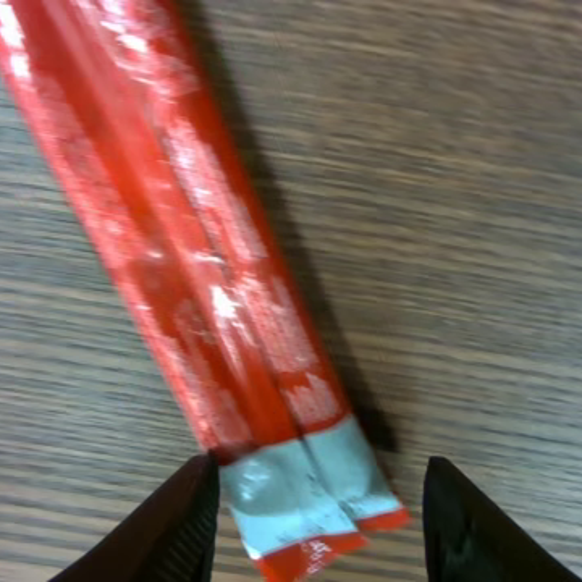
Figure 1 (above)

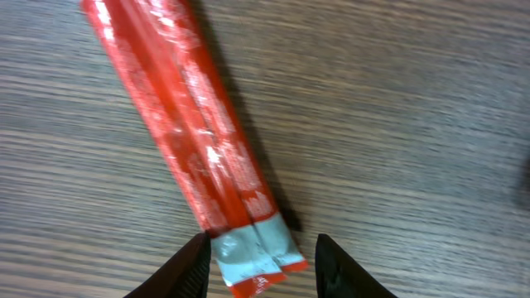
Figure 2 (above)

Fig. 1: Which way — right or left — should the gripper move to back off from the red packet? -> Right.
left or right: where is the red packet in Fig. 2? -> Left.
